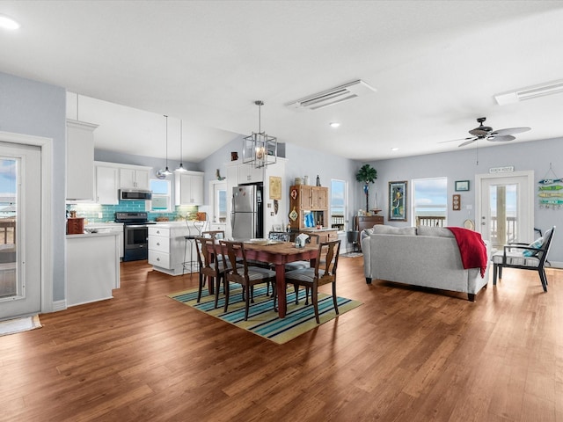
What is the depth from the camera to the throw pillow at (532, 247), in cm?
457.0
